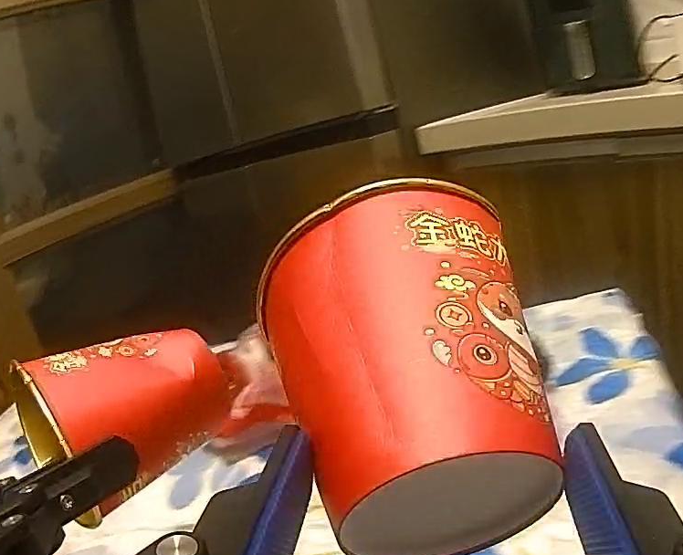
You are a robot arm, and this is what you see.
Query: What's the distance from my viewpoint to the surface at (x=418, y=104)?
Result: About 0.97 m
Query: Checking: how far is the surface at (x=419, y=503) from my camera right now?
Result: About 0.10 m
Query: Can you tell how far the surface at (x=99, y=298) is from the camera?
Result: About 1.35 m
